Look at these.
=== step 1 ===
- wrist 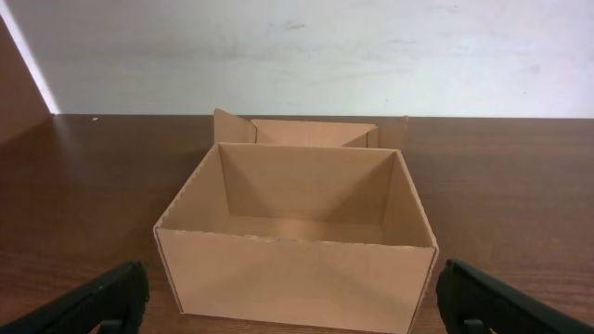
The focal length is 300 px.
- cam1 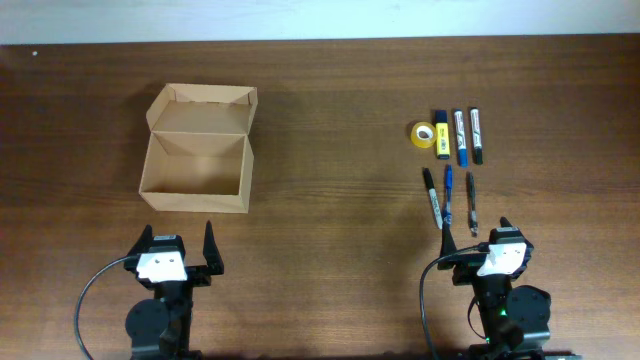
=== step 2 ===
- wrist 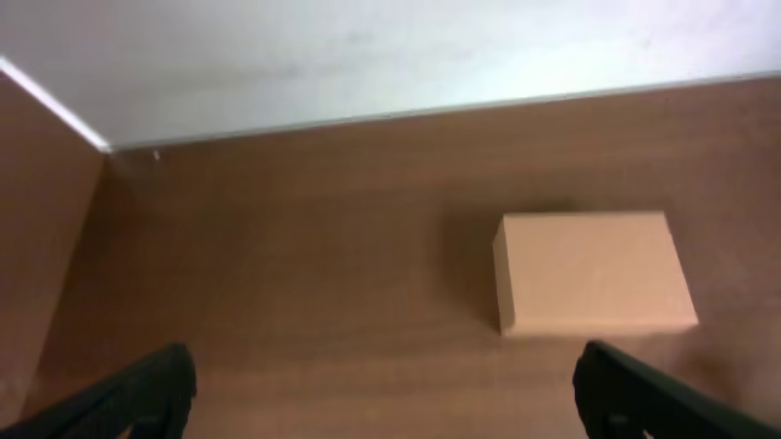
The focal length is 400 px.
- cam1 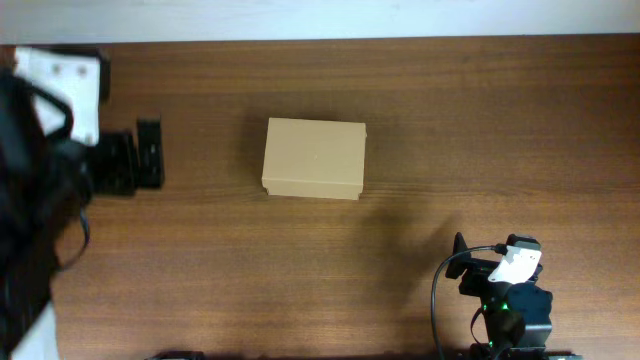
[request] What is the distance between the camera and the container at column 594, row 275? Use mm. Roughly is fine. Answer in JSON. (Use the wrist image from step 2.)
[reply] {"result_mm": 461}
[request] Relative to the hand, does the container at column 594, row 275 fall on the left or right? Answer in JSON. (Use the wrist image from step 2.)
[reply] {"result": "right"}
